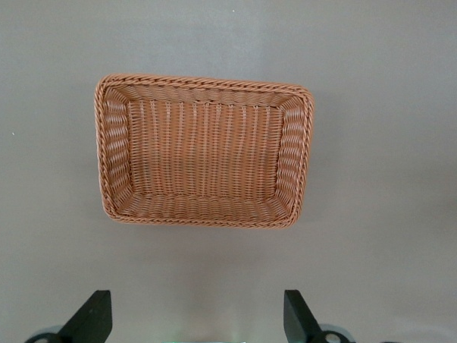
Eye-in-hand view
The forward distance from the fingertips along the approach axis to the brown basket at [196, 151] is 37.9 centimeters.
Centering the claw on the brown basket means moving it 2.7 centimeters left and 9.1 centimeters up.
